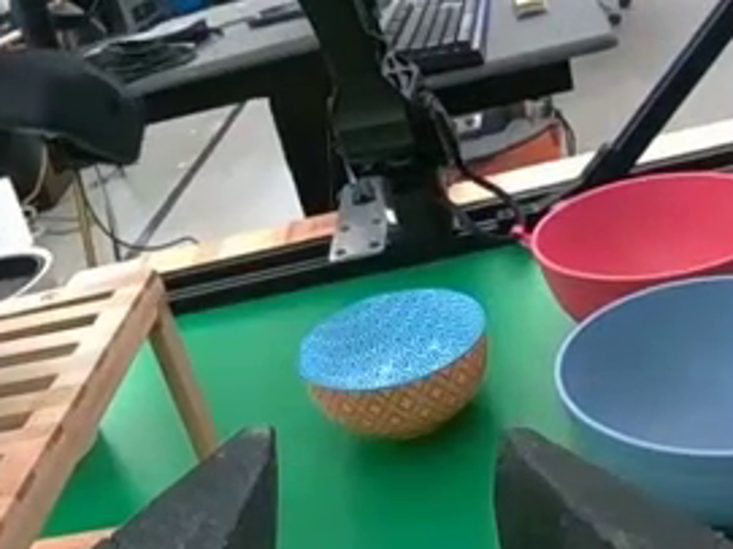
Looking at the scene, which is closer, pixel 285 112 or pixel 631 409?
pixel 631 409

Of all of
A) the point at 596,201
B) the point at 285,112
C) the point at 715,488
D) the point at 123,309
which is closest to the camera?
the point at 715,488

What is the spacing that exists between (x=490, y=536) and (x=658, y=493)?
0.337ft

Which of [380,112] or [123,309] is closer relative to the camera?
[123,309]

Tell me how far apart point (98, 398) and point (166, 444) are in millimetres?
266

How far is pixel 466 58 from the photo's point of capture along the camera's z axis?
3.713 ft

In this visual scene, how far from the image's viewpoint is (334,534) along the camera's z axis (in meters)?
0.482

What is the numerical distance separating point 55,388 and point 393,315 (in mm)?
282

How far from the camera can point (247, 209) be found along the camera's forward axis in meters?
3.482

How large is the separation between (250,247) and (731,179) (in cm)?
46.6

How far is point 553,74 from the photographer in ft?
3.753

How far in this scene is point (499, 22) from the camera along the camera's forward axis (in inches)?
51.59

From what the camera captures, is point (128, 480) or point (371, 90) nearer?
point (128, 480)

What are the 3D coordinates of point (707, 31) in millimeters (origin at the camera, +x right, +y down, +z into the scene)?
(264, -189, 709)

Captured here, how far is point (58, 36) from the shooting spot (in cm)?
129.4

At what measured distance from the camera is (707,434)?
473 millimetres

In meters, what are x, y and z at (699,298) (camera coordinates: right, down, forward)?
(0.179, 0.014, 0.486)

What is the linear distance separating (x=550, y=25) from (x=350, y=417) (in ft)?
2.821

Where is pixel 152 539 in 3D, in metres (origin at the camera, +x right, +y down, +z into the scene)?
(-0.018, 0.022, 0.072)

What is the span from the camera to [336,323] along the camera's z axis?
23.11 inches

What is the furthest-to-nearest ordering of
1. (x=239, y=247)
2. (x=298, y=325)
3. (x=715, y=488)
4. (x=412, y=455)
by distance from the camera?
(x=239, y=247) → (x=298, y=325) → (x=412, y=455) → (x=715, y=488)

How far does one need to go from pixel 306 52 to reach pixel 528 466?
1.087 metres

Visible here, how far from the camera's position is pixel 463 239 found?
776 mm
